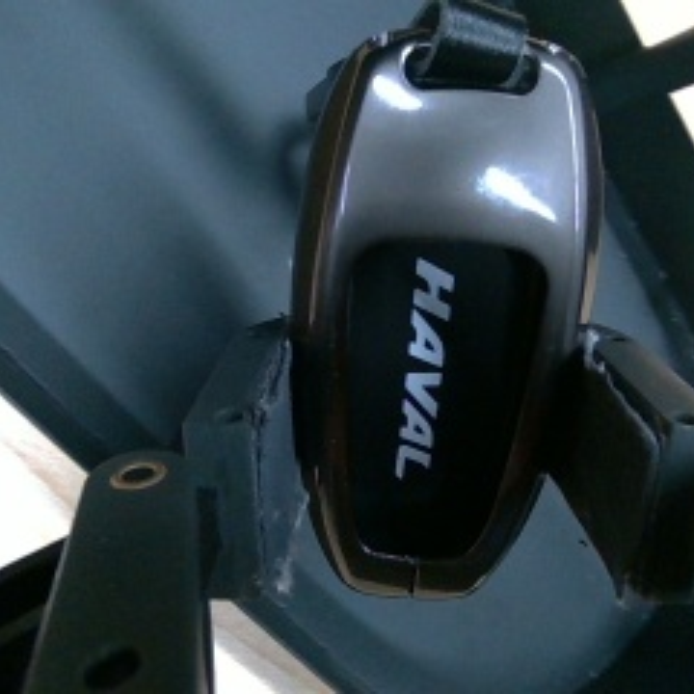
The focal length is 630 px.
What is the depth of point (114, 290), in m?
0.13
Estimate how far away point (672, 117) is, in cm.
16.5
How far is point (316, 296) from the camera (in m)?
0.08
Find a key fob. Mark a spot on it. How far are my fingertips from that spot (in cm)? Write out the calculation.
Where the fingertips would meet: pixel (424, 383), depth ≈ 11.2 cm
Key fob: pixel (446, 253), depth ≈ 7.4 cm
Ahead = object depth − fingertip depth = 7.4 − 11.2 = -3.8 cm
Right of the fingertips ≈ 0.0 cm
Down from the fingertips ≈ -1.8 cm
Distance = √(ahead² + right² + down²) = √((-3.8)² + 0.0² + (-1.8)²) = 4.2 cm
